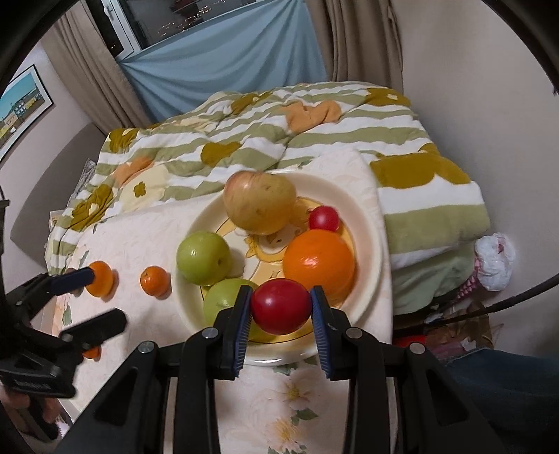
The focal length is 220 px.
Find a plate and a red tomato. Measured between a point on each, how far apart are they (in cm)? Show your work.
Plate: pixel (257, 256), depth ≈ 21.8 cm
Red tomato: pixel (280, 305), depth ≈ 10.1 cm
Gap across the image ≈ 2.8 cm
Depth gap = 21.8 - 10.1 = 11.7 cm
Straight-line distance = sqrt(gap across the image^2 + depth gap^2) = sqrt(2.8^2 + 11.7^2) = 12.0 cm
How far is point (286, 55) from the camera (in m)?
0.962
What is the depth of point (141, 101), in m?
1.130
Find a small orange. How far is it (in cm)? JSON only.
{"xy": [154, 279], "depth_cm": 21.1}
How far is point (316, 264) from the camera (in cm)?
15.3
